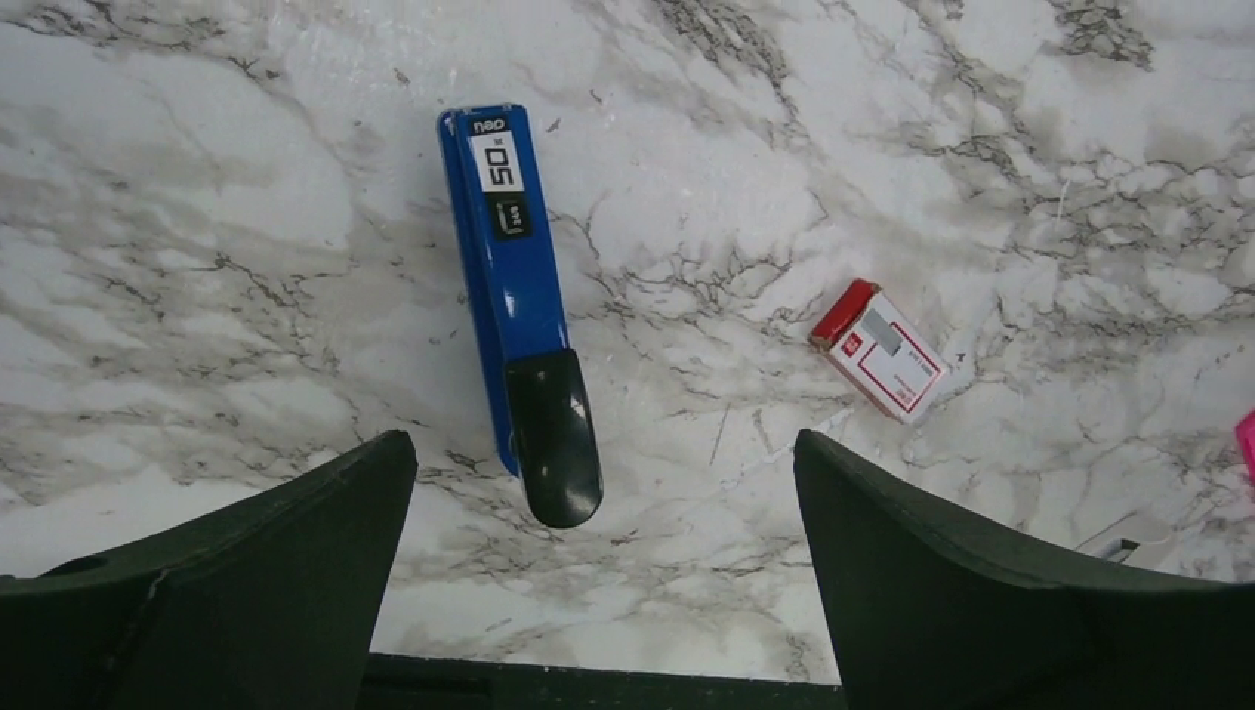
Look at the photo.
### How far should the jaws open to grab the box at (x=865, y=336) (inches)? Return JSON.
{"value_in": 1.5}

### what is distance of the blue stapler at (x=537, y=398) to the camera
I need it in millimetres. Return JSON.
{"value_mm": 214}

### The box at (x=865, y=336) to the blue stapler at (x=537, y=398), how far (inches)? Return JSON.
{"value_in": 6.4}

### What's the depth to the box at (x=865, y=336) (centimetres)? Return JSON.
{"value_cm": 29.5}

